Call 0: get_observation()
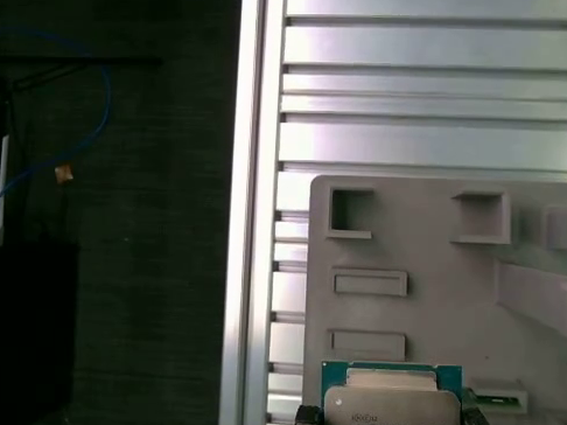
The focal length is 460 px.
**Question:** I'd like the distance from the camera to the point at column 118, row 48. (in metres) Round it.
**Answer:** 1.3

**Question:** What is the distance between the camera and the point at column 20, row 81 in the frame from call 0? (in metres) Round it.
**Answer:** 1.3

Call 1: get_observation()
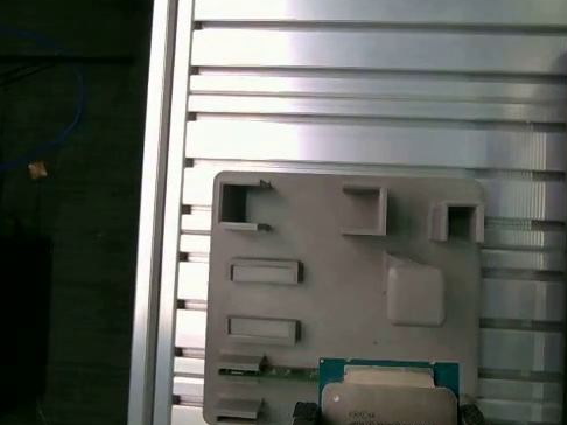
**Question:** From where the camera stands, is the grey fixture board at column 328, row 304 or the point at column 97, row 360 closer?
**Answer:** grey fixture board at column 328, row 304

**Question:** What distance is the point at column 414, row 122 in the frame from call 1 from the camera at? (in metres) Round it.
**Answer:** 0.4

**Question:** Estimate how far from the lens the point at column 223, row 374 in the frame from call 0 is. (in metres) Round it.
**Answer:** 0.4

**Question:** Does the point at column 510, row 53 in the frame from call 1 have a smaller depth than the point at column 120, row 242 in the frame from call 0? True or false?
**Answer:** true

